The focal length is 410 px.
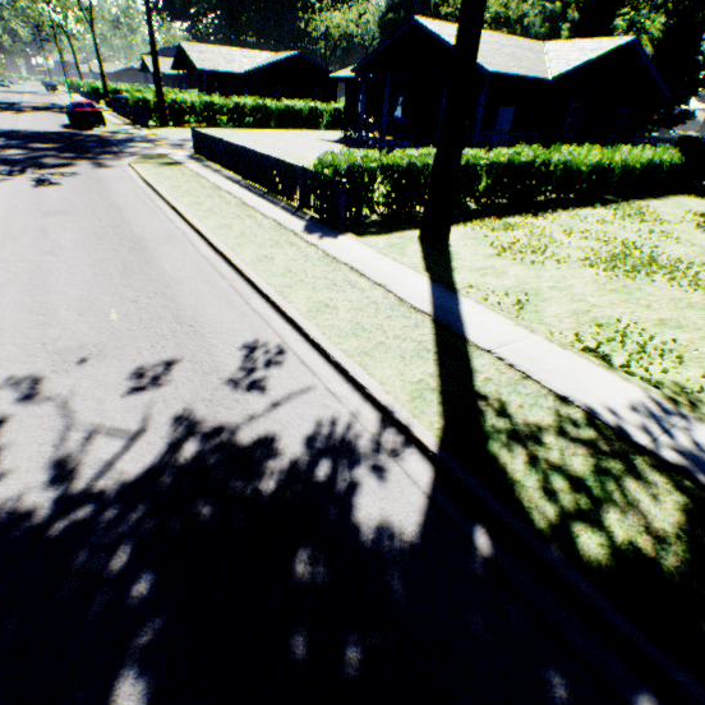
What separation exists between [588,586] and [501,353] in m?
3.46

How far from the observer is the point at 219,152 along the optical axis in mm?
18383

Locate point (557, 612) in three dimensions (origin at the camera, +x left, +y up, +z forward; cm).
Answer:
(-155, -197, 310)

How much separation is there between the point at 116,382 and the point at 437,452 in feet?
13.0

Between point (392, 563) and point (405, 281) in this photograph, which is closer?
point (392, 563)

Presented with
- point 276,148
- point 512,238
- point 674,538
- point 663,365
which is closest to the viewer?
point 674,538

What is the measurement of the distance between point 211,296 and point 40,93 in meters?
99.8

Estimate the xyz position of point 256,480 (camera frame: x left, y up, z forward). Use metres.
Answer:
(0.93, -1.24, 3.94)

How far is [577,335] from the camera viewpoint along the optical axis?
683cm

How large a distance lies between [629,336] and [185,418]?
6987 mm

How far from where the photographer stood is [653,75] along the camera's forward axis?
24.5m

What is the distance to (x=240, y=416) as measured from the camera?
470 centimetres

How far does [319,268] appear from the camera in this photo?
28.0 ft

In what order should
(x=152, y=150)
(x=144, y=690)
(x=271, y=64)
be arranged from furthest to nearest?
(x=271, y=64)
(x=152, y=150)
(x=144, y=690)

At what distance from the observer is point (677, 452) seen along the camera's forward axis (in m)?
4.51

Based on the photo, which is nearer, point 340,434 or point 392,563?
point 392,563

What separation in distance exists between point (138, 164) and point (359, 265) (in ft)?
47.8

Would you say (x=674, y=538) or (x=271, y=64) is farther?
(x=271, y=64)

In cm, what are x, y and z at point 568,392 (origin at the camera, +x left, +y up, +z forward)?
(-282, -53, 534)

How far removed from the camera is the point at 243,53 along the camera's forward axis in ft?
145

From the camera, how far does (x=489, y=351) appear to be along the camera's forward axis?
20.0 ft

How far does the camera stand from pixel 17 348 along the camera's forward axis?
18.2ft

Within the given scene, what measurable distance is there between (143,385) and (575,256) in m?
10.6
